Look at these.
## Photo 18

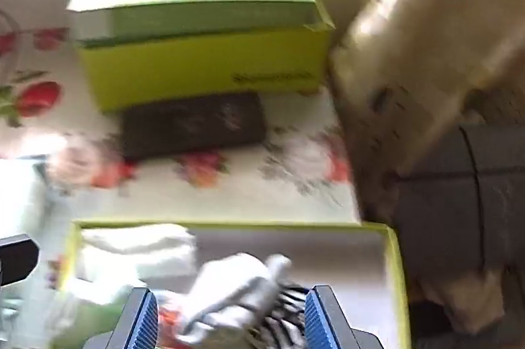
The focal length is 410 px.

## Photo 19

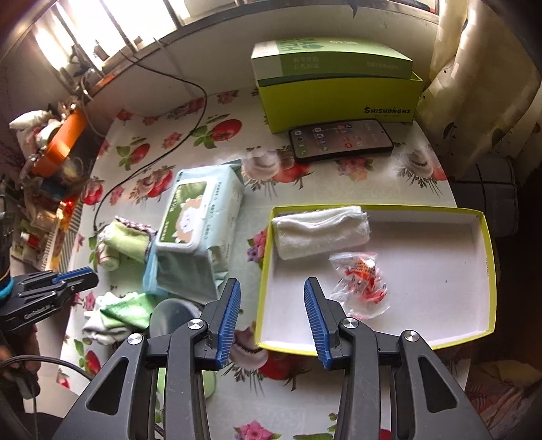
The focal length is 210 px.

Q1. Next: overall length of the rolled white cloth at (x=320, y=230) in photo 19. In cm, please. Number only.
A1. 10.6

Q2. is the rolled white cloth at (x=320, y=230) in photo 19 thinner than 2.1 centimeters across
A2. No.

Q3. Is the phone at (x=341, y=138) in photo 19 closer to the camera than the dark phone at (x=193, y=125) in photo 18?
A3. Yes.

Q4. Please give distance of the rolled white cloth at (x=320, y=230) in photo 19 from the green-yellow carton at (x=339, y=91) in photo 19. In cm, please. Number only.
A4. 22.0

